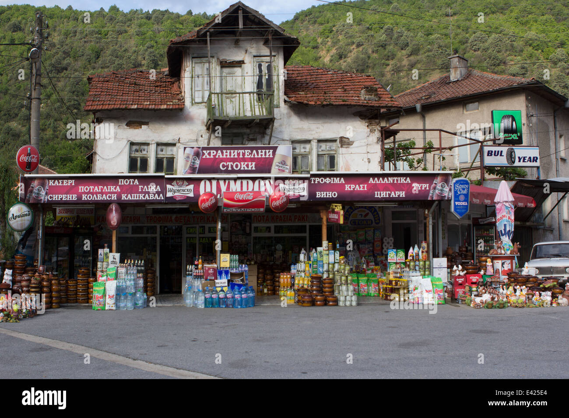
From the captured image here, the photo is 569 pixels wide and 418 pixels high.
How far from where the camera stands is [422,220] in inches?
792

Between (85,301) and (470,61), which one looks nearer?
(85,301)

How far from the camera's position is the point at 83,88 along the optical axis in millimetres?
53031

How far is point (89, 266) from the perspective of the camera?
1952 centimetres

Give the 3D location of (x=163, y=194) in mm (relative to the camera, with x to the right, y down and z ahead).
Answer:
(-3685, -435, 15695)

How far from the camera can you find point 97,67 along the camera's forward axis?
182 ft

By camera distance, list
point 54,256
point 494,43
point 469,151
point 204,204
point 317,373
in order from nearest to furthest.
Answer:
1. point 317,373
2. point 204,204
3. point 54,256
4. point 469,151
5. point 494,43

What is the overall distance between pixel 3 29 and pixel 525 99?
52064mm

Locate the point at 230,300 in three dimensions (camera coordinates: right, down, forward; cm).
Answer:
(-161, 272, 1522)

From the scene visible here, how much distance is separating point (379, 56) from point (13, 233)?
45688 mm

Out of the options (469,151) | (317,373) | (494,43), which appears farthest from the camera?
(494,43)

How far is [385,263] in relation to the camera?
19281 mm

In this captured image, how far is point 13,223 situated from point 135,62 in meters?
40.6

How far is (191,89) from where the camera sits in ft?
63.9

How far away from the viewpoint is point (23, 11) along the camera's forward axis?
58.3 m

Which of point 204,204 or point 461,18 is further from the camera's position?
point 461,18

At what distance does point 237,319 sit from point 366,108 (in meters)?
10.3

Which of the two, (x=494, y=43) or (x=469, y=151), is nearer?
(x=469, y=151)

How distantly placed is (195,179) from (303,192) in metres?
3.33

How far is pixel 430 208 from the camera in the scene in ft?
53.9

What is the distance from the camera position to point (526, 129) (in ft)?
83.7

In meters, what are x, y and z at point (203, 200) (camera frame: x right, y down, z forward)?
(-2.40, -0.25, 15.26)

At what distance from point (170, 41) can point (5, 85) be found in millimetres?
36399
